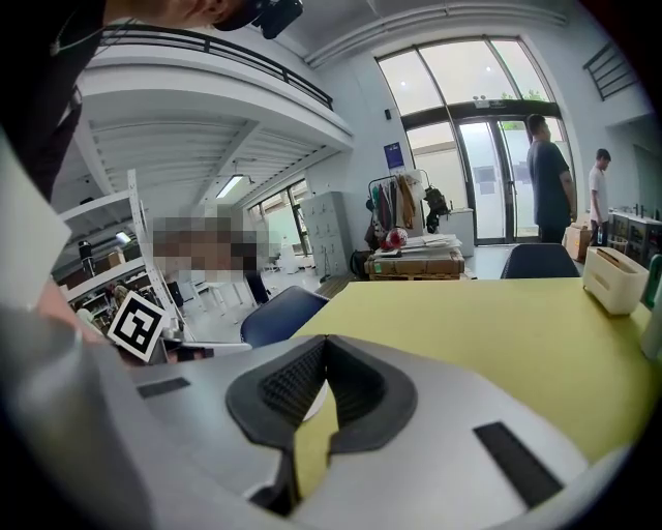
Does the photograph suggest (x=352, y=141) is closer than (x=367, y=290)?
No

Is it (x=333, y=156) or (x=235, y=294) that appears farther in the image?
(x=235, y=294)

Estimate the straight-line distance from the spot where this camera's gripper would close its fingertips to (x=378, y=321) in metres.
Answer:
0.361

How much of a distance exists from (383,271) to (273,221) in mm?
4190

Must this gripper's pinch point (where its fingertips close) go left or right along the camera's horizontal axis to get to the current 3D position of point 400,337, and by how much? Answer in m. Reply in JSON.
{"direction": "right", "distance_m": 0.180}

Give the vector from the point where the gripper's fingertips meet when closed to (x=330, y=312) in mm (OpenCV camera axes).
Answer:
(13, 123, 411)

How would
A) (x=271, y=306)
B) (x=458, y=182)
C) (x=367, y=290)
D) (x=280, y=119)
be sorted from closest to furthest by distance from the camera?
(x=271, y=306)
(x=367, y=290)
(x=280, y=119)
(x=458, y=182)

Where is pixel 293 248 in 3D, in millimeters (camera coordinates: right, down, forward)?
(-1063, -347, 4616)

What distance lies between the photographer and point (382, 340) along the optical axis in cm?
34.5

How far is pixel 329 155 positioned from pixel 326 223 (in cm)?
151.0

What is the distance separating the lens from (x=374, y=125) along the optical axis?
2.344 meters

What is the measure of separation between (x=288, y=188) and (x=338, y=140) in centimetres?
246.6

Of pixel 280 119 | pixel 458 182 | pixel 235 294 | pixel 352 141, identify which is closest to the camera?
pixel 280 119

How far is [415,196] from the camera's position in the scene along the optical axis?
217.6 cm

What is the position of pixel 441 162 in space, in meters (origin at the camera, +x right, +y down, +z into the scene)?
(2.062, -1.806, 2.219)

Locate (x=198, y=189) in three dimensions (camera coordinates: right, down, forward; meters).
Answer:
(-3.079, -1.665, 2.869)

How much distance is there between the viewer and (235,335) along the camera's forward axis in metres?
2.152

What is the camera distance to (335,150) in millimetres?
2860

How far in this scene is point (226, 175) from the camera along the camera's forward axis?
2.548 metres

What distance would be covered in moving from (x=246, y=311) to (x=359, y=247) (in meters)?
2.756

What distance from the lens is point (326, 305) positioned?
561 millimetres

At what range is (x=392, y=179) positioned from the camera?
2.326 m

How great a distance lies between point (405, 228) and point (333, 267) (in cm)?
171.7

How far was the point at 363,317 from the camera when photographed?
449 millimetres

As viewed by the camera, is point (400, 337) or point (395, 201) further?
point (395, 201)

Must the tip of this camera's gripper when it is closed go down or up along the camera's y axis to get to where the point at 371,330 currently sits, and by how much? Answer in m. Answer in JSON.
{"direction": "down", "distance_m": 0.133}

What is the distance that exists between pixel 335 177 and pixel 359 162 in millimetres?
624
